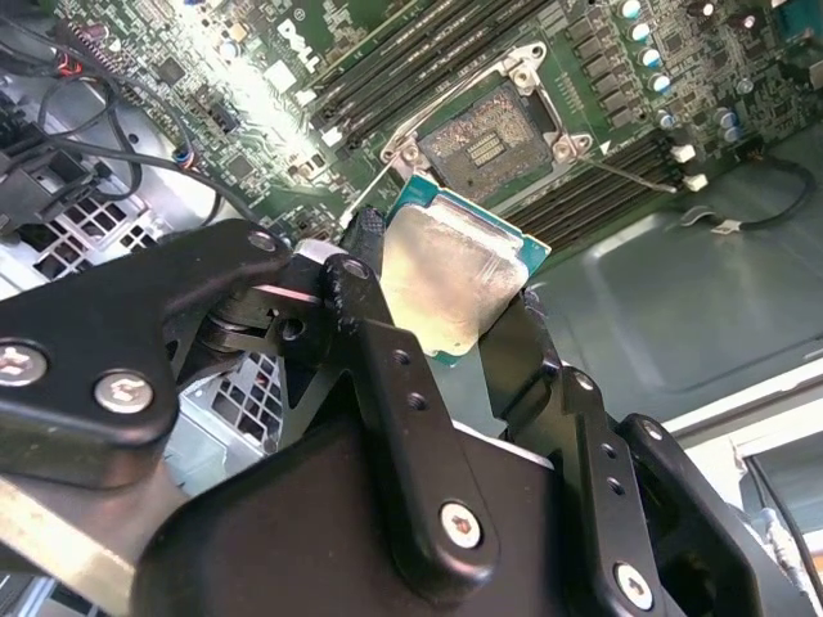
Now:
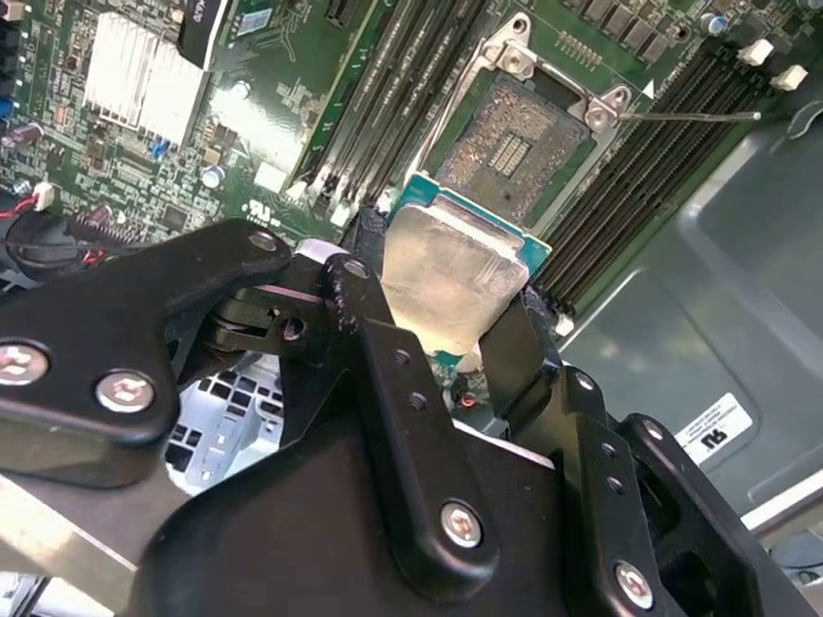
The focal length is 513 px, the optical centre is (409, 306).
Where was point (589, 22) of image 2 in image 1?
[586, 75]
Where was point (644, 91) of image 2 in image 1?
[601, 147]
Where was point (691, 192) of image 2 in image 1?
[601, 238]
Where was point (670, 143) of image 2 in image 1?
[603, 194]
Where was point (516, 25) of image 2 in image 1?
[535, 50]
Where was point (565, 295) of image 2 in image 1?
hidden
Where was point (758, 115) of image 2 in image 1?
[672, 196]
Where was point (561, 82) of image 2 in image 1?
[548, 111]
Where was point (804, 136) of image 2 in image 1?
[689, 227]
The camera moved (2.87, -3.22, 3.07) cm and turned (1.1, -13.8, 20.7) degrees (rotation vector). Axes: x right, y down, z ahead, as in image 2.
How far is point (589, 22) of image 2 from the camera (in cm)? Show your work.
In image 1: (586, 75)
Lens distortion: small
Corrected for the turn = (586, 75) rotated by (-1.1, 13.8, -20.7) degrees = (628, -10)
Disparity in x = 628 − 589 = 39 px
Pixels from centre = 628 − 409 = 219 px
Depth = (focal length × move right − pixels from centre × move ahead) / disparity = (513 × 2.87 − 219 × 3.07) / 39 = (1472.31 − 672.33) / 39 = 799.98 / 39 = 20.5 cm
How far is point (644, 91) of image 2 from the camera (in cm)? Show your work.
In image 1: (601, 147)
Lens distortion: small
Corrected for the turn = (601, 147) rotated by (-1.1, 13.8, -20.7) degrees = (675, 53)
Disparity in y = 53 − 91 = -38 px
Pixels from centre = 53 − 306 = -253 px
Depth = (focal length × move down − pixels from centre × move ahead) / disparity = (513 × (-3.22) − (-253) × 3.07) / (-38) = (-1651.86 − (-776.71)) / (-38) = -875.15 / (-38) = 23.0 cm
